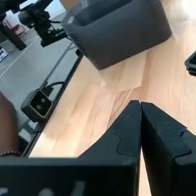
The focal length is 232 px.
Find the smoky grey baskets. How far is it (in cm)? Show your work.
Pixel: (118, 20)
Opposite edges: (72, 40), (160, 0)
Apparent size = √((160 - 72)² + (40 - 0)²) = 97 px
Actual size ≈ 18.5 cm
Depth = focal length × actual size / apparent size = 232 × 18.5 / 97 = 44.2 cm
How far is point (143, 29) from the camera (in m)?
0.441
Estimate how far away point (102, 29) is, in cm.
43.8
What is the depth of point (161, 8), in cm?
43.3
